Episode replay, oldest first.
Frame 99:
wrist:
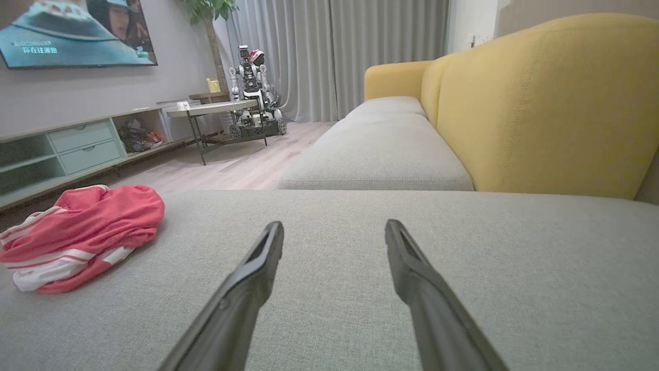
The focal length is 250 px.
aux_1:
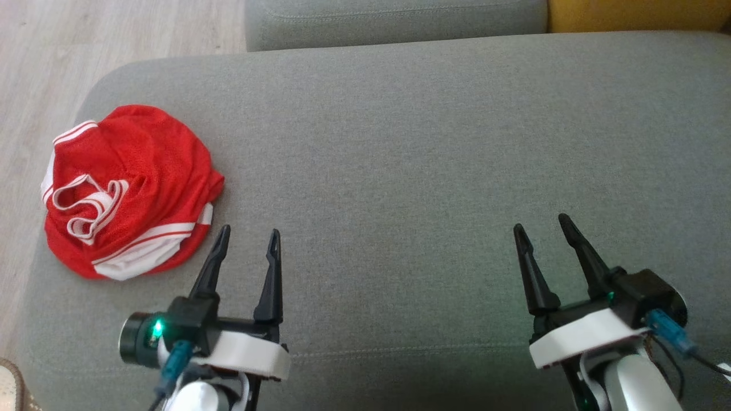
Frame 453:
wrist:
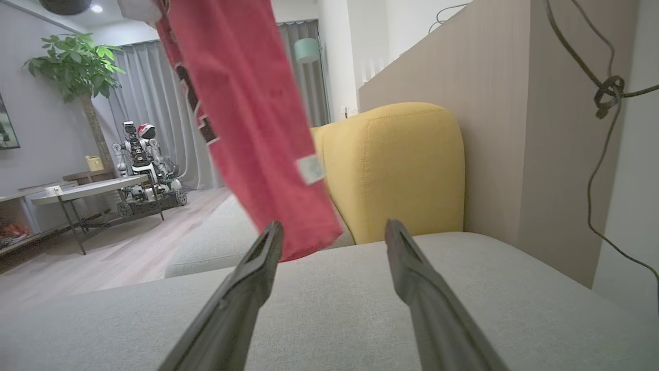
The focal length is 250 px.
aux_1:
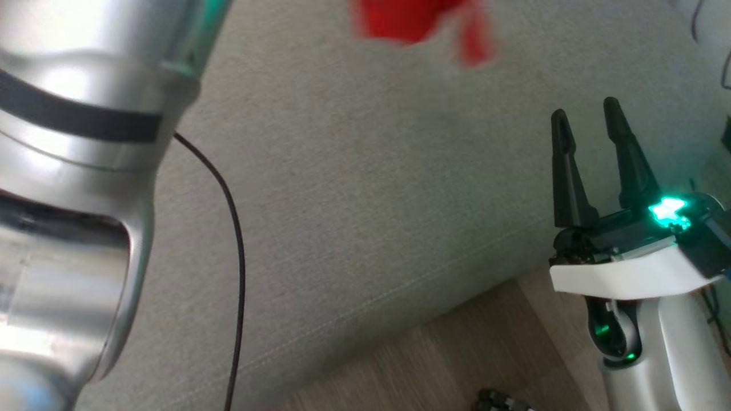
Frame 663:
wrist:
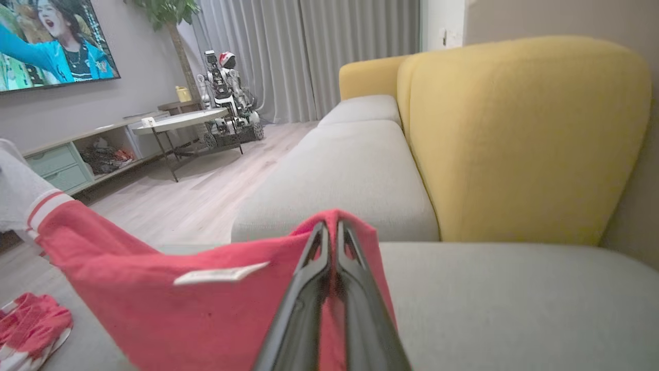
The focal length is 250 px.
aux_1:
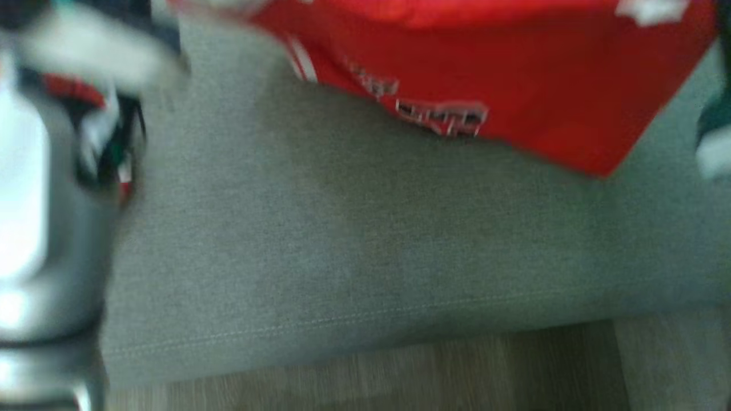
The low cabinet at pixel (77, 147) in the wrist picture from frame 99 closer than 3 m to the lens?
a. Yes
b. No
a
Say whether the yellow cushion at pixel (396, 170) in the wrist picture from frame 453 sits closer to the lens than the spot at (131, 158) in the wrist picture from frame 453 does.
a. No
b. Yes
b
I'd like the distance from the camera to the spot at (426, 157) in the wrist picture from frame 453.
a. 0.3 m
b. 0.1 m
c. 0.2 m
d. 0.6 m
d
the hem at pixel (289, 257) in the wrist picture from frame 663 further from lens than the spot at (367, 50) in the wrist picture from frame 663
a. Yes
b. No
b
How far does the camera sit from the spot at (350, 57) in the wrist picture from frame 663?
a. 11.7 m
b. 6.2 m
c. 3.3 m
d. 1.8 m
c
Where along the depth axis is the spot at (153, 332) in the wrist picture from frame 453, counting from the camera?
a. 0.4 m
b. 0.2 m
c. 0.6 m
a
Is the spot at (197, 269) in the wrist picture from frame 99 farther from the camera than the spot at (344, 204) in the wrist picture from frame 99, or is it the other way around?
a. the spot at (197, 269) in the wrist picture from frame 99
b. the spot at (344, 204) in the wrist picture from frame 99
b
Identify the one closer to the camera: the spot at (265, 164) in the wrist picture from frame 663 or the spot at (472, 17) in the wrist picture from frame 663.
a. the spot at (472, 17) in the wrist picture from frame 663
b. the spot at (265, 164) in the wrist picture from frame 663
a
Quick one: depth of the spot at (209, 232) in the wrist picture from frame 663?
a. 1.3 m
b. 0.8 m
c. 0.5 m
a
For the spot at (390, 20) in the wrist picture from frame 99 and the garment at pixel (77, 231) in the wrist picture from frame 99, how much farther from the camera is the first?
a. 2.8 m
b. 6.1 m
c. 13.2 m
a
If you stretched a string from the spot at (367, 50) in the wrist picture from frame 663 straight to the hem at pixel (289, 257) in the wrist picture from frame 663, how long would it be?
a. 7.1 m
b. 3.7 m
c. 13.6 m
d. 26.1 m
b
